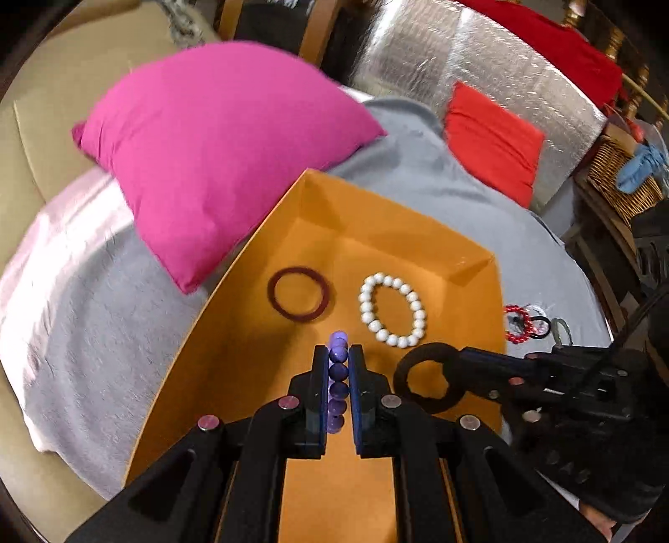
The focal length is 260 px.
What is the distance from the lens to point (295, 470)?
13.5cm

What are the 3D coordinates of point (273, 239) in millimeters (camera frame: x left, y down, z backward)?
(50, -39, -203)

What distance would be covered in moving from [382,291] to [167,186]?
20.4 cm

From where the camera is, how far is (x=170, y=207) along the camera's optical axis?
0.524 ft

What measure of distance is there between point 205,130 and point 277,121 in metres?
0.08

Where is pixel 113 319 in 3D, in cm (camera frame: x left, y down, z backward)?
(18.3, 2.7, -15.3)

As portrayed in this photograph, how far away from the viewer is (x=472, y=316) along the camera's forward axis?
8.37 inches

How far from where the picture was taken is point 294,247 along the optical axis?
0.23 meters

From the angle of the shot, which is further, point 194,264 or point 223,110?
point 223,110

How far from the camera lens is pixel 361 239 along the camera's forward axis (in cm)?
25.5

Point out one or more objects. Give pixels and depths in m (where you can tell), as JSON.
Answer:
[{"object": "orange tray", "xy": [418, 233], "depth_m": 0.227}, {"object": "white pearl bracelet", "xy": [393, 309]}, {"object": "dark red bangle", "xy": [299, 299]}, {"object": "purple bead bracelet", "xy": [338, 376]}, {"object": "pink cushion", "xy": [218, 138], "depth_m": 0.177}, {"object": "grey blanket", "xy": [104, 334]}]

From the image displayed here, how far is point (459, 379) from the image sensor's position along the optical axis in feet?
0.40

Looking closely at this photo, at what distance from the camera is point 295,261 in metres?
0.23

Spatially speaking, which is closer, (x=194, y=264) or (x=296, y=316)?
(x=194, y=264)

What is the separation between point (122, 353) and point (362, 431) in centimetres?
18.8

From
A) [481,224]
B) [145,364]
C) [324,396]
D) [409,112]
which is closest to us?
[324,396]

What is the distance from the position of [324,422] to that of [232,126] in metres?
0.24

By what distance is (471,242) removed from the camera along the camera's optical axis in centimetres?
21.3
